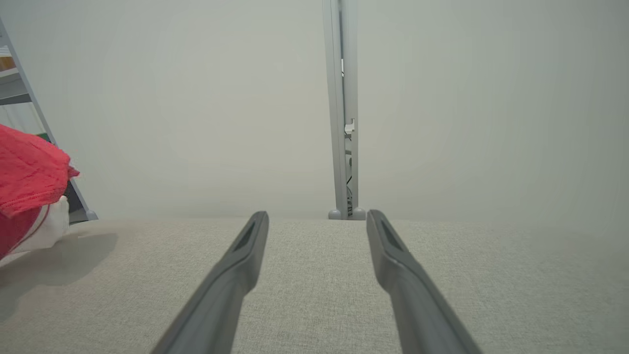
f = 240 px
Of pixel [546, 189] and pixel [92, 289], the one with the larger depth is pixel [546, 189].
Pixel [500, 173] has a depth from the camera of 61.4 cm.
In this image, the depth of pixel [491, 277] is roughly 27.7 cm.
